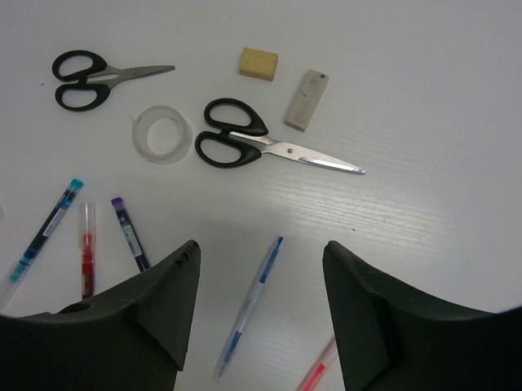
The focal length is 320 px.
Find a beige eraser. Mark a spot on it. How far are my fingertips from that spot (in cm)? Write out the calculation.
Where the fingertips would meet: at (260, 248), depth: about 14.9 cm
Beige eraser: at (258, 64), depth: about 29.1 cm
Forward = object depth - fingertip depth = 29.1 - 14.9 = 14.2 cm
Right of the fingertips: about -0.4 cm
Down from the fingertips: about -14.5 cm
Straight-line distance = sqrt(forward^2 + right^2 + down^2) = sqrt(14.2^2 + (-0.4)^2 + (-14.5)^2) = 20.3 cm
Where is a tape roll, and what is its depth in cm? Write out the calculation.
Position in the image: (157, 113)
Edges: (140, 114), (183, 157)
Size in pixels = sqrt((183 - 140)^2 + (157 - 114)^2) = 61 px
Actual size: about 5.3 cm
Depth = focal length * actual size / size in pixels = 320 * 5.3 / 61 = 27.8 cm
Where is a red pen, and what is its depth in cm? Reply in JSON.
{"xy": [87, 216], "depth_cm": 29.6}
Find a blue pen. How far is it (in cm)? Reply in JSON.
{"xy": [256, 291], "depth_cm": 28.9}
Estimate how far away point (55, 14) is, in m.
0.313
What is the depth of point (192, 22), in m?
0.308
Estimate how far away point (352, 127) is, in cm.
29.7
